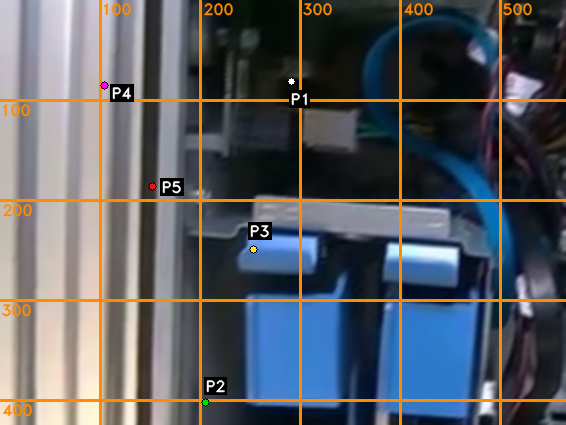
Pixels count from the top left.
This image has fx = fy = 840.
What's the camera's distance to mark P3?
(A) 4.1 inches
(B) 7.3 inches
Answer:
B
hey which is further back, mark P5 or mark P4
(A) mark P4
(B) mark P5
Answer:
A
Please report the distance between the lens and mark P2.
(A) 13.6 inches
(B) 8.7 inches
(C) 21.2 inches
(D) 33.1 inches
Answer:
B
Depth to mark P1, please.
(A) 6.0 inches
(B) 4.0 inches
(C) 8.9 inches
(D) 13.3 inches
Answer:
C
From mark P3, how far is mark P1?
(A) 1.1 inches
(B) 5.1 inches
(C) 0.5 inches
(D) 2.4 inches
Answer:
D
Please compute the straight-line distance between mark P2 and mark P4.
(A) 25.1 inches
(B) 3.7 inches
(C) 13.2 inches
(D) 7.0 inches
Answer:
D
